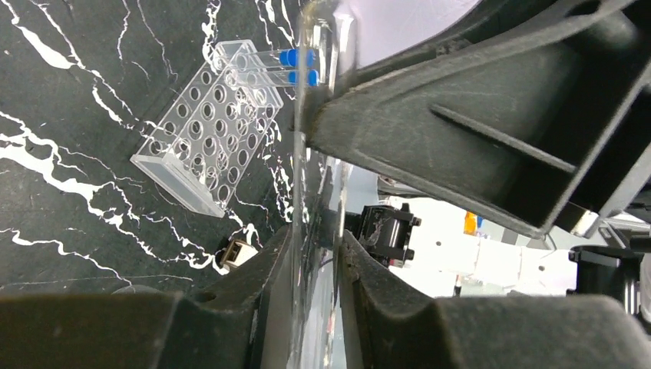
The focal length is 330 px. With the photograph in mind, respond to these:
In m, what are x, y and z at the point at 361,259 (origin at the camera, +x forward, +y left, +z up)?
(0.099, -0.012, -0.021)

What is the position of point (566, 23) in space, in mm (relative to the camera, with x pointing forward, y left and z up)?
(86, -65, 43)

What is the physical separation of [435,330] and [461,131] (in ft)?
0.264

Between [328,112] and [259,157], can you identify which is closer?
[328,112]

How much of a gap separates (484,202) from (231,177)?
0.267 m

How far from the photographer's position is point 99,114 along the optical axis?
0.211m

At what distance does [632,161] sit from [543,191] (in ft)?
0.086

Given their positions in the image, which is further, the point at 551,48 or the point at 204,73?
the point at 204,73

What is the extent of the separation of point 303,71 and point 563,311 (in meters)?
0.082

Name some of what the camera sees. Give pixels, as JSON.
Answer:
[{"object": "clear glass tube", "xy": [306, 154]}]

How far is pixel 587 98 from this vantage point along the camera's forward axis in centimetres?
9.8

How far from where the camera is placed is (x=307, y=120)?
0.102 m

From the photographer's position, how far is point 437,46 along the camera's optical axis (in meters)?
0.116

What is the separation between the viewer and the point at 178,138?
0.264m

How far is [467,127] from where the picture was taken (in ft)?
0.318

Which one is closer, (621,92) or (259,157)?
(621,92)

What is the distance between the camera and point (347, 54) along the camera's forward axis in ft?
0.323

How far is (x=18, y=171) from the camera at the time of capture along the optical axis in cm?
17.7
